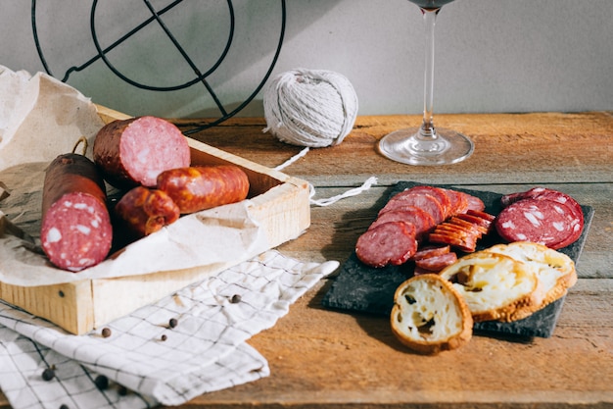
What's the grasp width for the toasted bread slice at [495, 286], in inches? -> 1.9 inches
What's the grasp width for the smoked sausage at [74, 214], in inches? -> 1.8 inches
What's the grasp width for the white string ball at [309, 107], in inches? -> 3.5 inches
